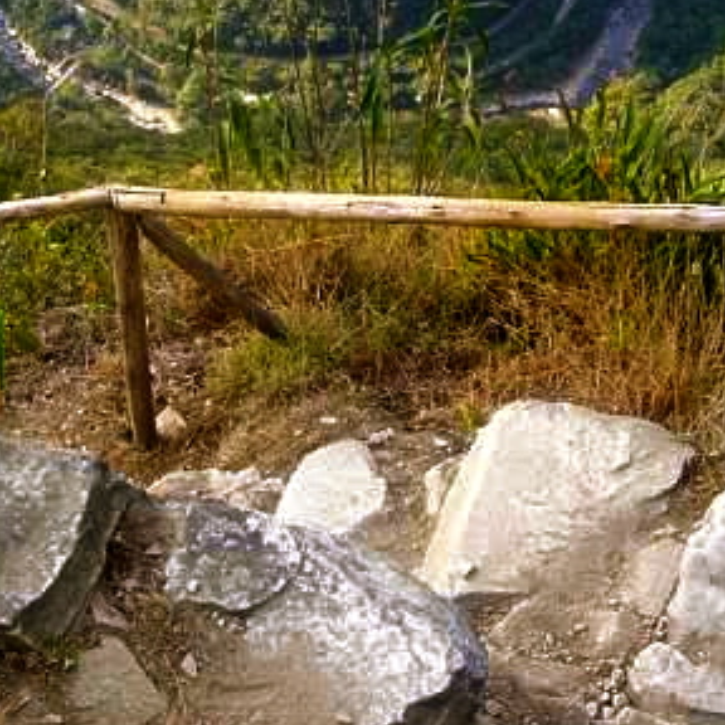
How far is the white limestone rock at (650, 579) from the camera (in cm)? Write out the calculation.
Opposite edges: (668, 539), (644, 617)
Actual size ≈ 16.2 cm
Size in the image = √((668 − 644)² + (617 − 539)²) = 82 px
Focal length ≈ 1310 px
Distance from the camera = focal length × actual size ÷ size in the image = 1310 × 16.2 ÷ 82 = 258.8 cm
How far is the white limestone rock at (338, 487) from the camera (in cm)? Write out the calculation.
Opposite edges: (277, 502), (386, 502)
Actual size ≈ 26.2 cm
Size in the image = 386 − 277 = 109 px
Distance from the camera = focal length × actual size ÷ size in the image = 1310 × 26.2 ÷ 109 = 314.9 cm
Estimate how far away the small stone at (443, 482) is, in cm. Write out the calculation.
Opposite edges: (457, 456), (430, 517)
Actual size ≈ 15.7 cm
Size in the image = √((457 − 430)² + (517 − 456)²) = 67 px
Distance from the camera = focal length × actual size ÷ size in the image = 1310 × 15.7 ÷ 67 = 307.0 cm
